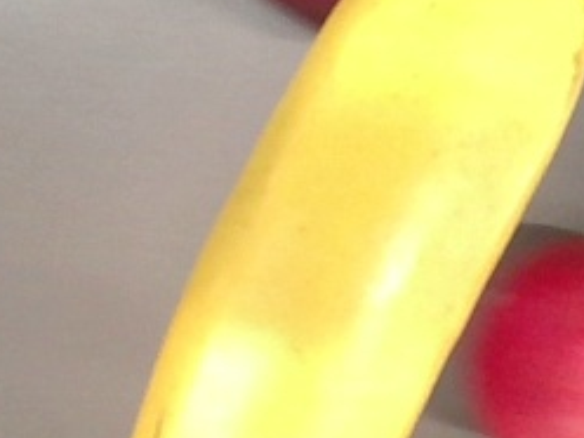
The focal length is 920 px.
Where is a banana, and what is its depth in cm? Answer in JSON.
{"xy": [375, 206], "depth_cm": 10.5}
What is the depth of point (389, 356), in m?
0.108
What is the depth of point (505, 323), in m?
0.266
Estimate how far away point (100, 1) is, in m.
0.311
